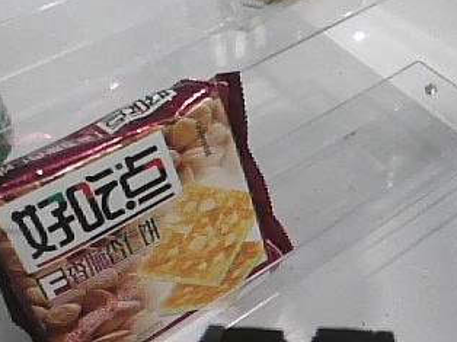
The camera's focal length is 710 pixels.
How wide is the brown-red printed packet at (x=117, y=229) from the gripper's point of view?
133mm or so.
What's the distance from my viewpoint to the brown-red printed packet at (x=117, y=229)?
Maybe 324mm.
